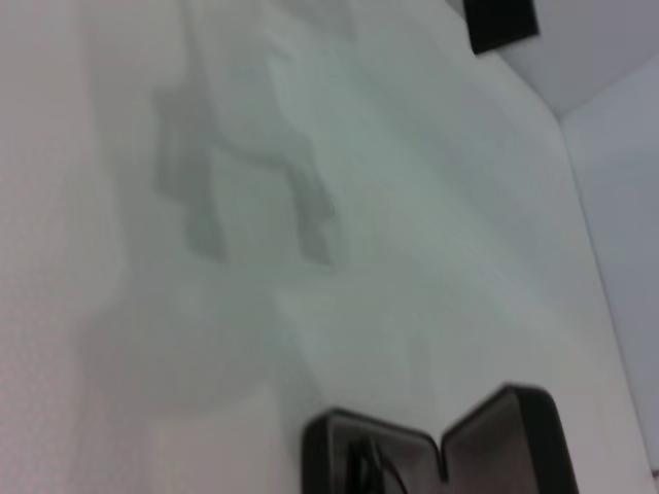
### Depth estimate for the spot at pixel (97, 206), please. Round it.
8 in.

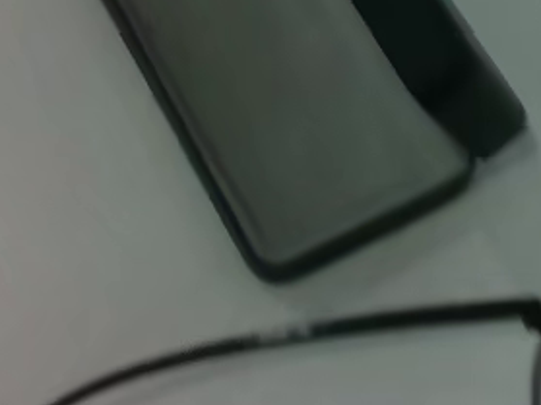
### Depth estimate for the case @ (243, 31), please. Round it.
14 in.

